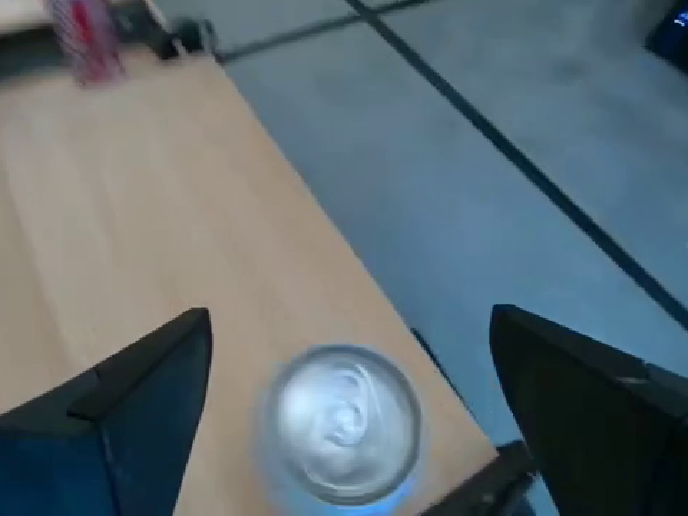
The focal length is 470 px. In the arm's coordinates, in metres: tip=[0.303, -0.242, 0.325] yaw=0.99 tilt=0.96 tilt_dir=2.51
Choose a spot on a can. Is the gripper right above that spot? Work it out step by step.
Can: pixel (340, 446)
Where the gripper would land: (322, 411)
Offset right in the picture ≈ 0.005 m
Offset up in the picture ≈ -0.012 m
Picture right, in the arm's axes = (cos(yaw), sin(yaw)) = (cos(0.99), sin(0.99)) = (0.549, 0.836)
Picture up, in the arm's axes = (-sin(yaw), cos(yaw)) = (-0.836, 0.549)
Move = offset right × picture right + offset up × picture up = 0.005 × (0.549, 0.836) + (-0.012) × (-0.836, 0.549) = (0.013, -0.002) m
Goal = tip + move = (0.303, -0.242) + (0.013, -0.002) = (0.316, -0.244) m
Distance to move = √(0.013² + (-0.002)²) = 0.013 m
Lined up (within 0.02 m)? 0.013 < 0.02, so yes
